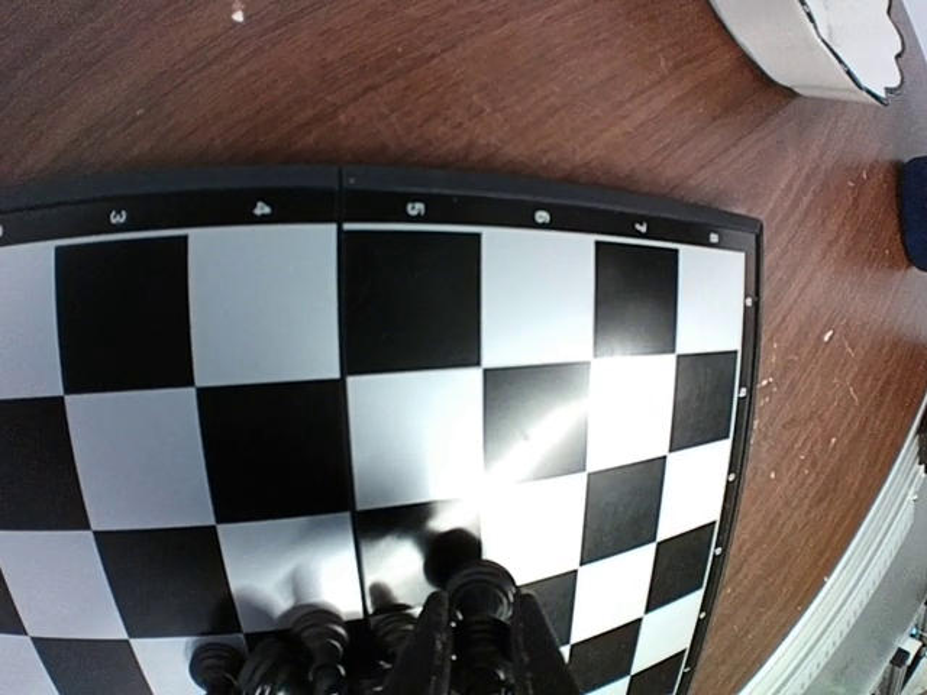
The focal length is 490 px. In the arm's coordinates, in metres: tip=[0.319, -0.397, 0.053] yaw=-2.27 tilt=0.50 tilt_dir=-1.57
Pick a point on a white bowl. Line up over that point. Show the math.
White bowl: pixel (832, 49)
Where the gripper would land: (481, 614)
Gap right in the picture ≈ 0.135 m
Gap up in the picture ≈ 0.162 m
Picture right, in the arm's axes = (cos(yaw), sin(yaw)) = (cos(-2.27), sin(-2.27)) = (-0.644, -0.765)
Picture up, in the arm's axes = (-sin(yaw), cos(yaw)) = (0.765, -0.644)
Move = gap right · picture right + gap up · picture up = 0.135 · (-0.644, -0.765) + 0.162 · (0.765, -0.644) = (0.037, -0.208) m
Target = tip + move = (0.319, -0.397) + (0.037, -0.208) = (0.356, -0.605) m
Length of the move = √(0.037² + (-0.208)²) = 0.211 m
Already lined up (within 0.02 m)? 0.211 ≥ 0.02, so no
